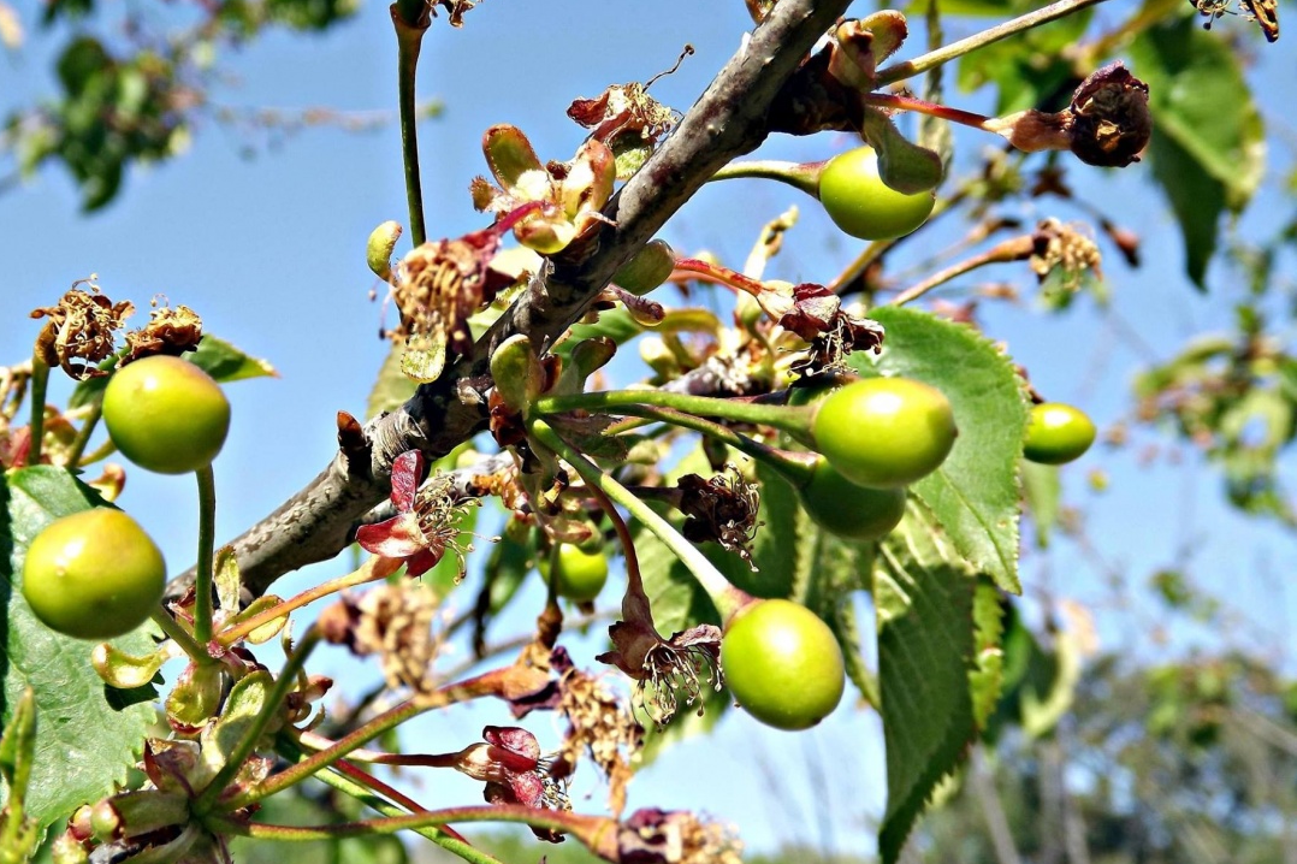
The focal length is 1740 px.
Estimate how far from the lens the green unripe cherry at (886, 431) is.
I'd say 12.4 cm.
